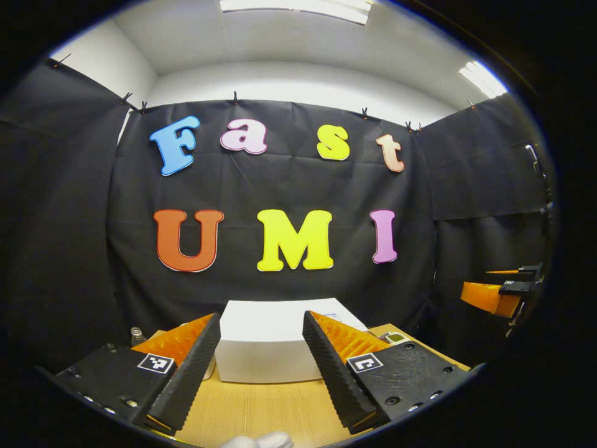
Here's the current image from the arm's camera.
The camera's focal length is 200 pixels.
what is distance of the microwave oven @ (273, 341) to the camera
Give it in inches. Digits only.
14.5
Is distance camera to the spot at pixel (228, 147) smaller than 70 in?
yes
What's the camera depth reading for the spot at pixel (100, 277) (inches)? Digits only.
18.2
Which of the two, the spot at pixel (185, 88) or the spot at pixel (179, 286), is further from the camera?
spot at pixel (185, 88)
Which is closer to the camera if you compare the spot at pixel (127, 239) and the spot at pixel (403, 135)?
spot at pixel (127, 239)
Can you estimate how far the spot at pixel (127, 239) is from the microwave oven @ (273, 341) (inches)? Digits only.
27.9
Depth to the spot at pixel (328, 204), please. Give it in inches. Digits only.
34.7
